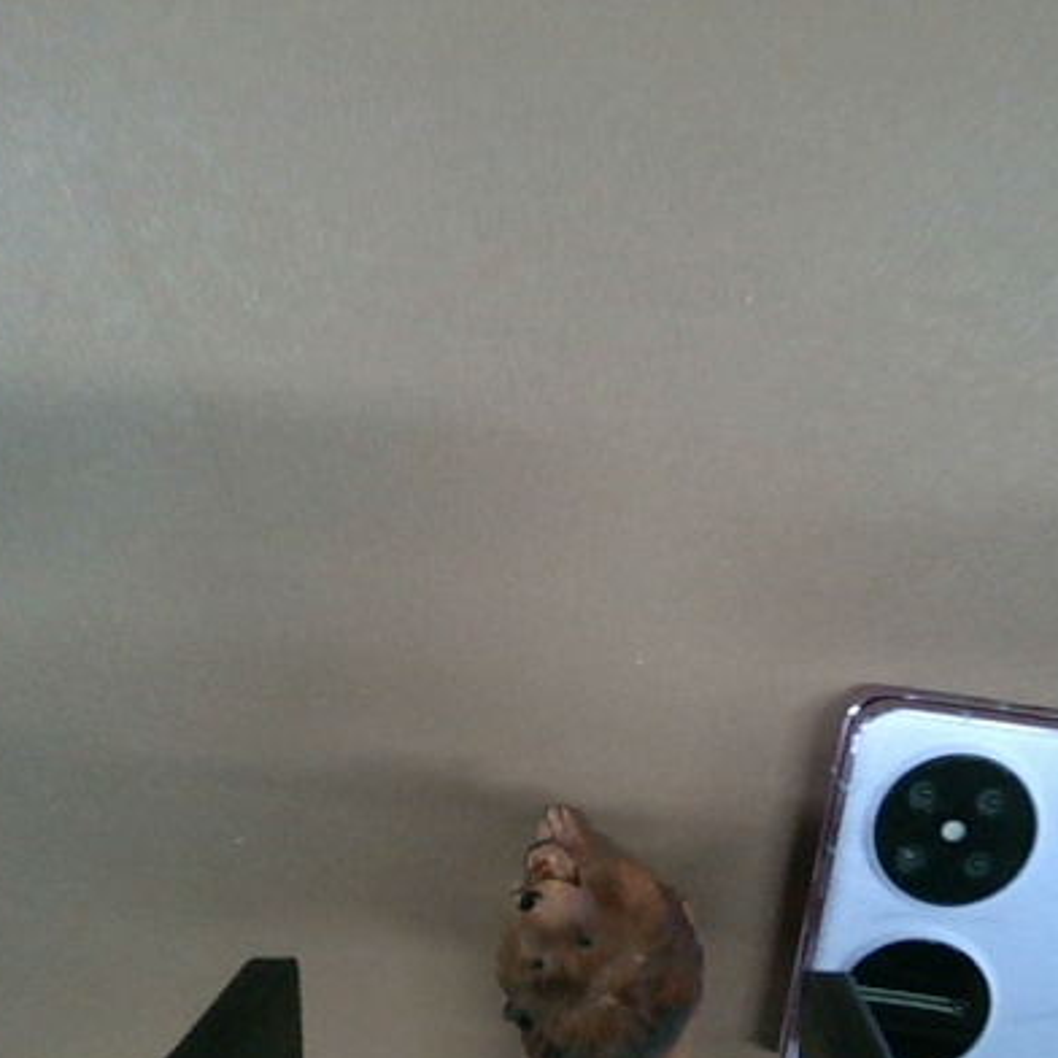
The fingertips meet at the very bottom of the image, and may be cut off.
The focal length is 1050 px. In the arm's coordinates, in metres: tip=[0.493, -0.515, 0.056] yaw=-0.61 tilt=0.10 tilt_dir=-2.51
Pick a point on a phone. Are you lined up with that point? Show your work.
Phone: at (1013, 851)
Where the gripper would land: (550, 1048)
Offset right in the picture ≈ 0.087 m
Offset up in the picture ≈ 0.014 m
Picture right, in the arm's axes = (cos(yaw), sin(yaw)) = (cos(-0.61), sin(-0.61)) = (0.820, -0.573)
Picture up, in the arm's axes = (-sin(yaw), cos(yaw)) = (0.573, 0.820)
Move = offset right × picture right + offset up × picture up = 0.087 × (0.820, -0.573) + 0.014 × (0.573, 0.820) = (0.079, -0.038) m
Target = tip + move = (0.493, -0.515) + (0.079, -0.038) = (0.572, -0.553) m
Length of the move = √(0.079² + (-0.038)²) = 0.088 m
Lined up (within 0.02 m)? 0.088 ≥ 0.02, so no
